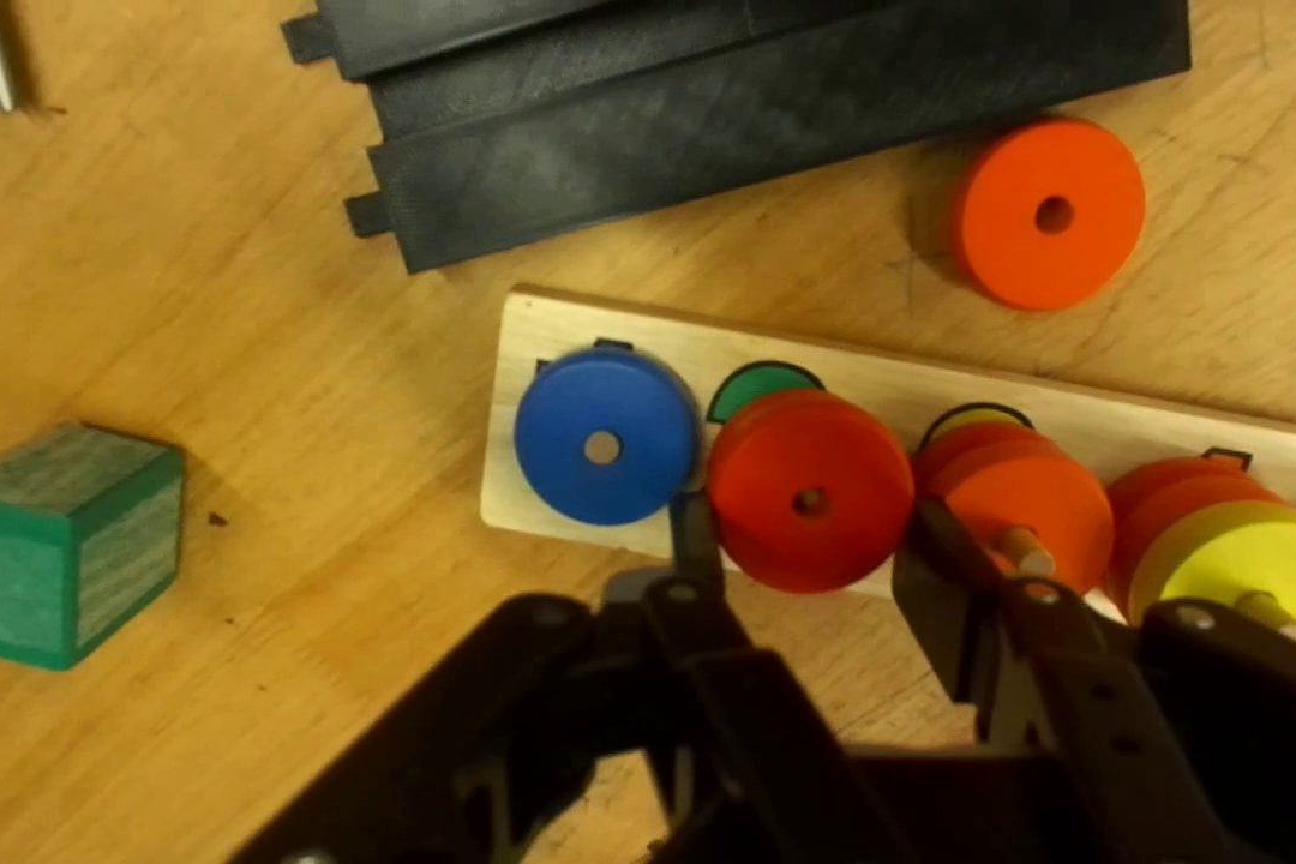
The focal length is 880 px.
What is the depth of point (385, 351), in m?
0.197
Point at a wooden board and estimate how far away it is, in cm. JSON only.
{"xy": [534, 316], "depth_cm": 18.6}
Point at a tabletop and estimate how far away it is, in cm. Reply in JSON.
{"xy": [299, 323], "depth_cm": 19.6}
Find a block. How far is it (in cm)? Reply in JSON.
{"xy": [58, 547], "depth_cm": 17.1}
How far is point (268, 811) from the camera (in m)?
0.243
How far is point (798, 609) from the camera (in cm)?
21.6
